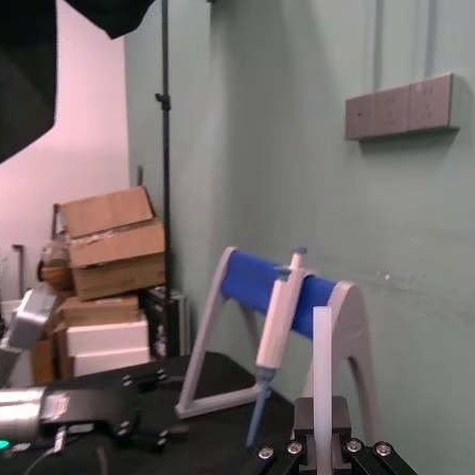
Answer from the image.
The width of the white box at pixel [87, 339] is 0.107 m.
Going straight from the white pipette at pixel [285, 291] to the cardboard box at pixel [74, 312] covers 1.533 m.
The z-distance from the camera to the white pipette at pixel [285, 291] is 0.482 m.
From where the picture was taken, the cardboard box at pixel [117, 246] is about 1.788 m away.
